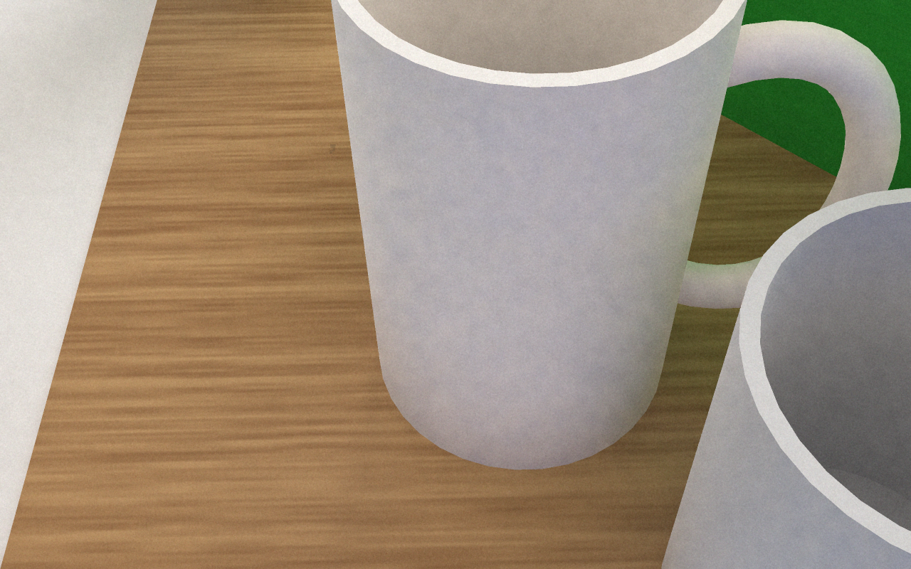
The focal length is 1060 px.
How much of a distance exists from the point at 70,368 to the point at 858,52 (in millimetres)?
193

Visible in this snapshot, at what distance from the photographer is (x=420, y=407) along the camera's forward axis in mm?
237

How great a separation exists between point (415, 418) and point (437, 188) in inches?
3.25

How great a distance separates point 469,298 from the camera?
195mm

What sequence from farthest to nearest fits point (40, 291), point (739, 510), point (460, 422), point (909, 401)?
point (40, 291), point (460, 422), point (909, 401), point (739, 510)

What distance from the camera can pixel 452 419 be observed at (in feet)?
0.76

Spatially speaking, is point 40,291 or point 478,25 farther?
point 40,291

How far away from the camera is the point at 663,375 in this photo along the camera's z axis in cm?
25.6

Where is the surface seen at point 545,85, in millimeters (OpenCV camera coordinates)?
(13, -29, 153)

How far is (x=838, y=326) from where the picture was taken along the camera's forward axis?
0.636 feet

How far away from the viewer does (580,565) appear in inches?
8.88

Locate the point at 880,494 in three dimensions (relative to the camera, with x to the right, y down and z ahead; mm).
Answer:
(93, 46, 230)

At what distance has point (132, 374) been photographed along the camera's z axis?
259mm

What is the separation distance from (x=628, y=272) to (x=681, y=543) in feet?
0.17

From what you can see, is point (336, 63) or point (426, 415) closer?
point (426, 415)

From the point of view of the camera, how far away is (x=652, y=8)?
209 mm

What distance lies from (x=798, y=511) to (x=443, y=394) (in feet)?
0.32
